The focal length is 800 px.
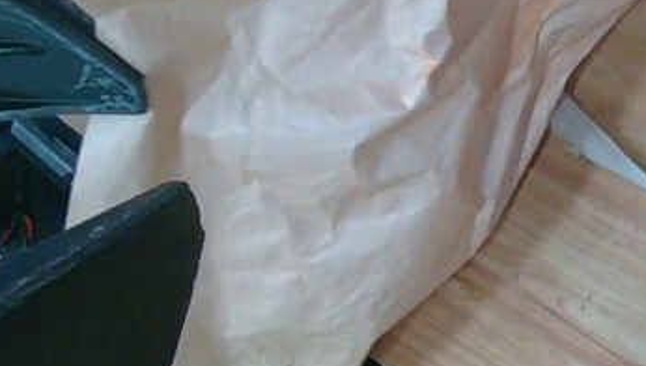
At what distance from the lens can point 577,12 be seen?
1.065 ft

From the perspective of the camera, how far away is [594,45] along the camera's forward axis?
0.345m

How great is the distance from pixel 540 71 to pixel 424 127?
58mm

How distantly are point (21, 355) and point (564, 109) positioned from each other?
29.3 centimetres

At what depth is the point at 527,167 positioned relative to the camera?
0.363 meters

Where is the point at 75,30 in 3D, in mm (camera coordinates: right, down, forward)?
(-78, -50, 271)

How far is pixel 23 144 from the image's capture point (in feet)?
2.045

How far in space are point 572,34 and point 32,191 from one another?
41.7cm

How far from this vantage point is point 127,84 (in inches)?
10.83

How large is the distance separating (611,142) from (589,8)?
0.196ft

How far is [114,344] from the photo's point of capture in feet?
0.407

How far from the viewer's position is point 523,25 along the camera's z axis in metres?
0.330

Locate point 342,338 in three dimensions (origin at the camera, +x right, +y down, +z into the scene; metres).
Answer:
(0.011, 0.071, 0.379)

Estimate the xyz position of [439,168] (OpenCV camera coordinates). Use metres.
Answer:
(0.050, -0.006, 0.339)

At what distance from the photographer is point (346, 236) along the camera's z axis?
0.354 meters

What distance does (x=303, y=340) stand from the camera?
38.1 cm
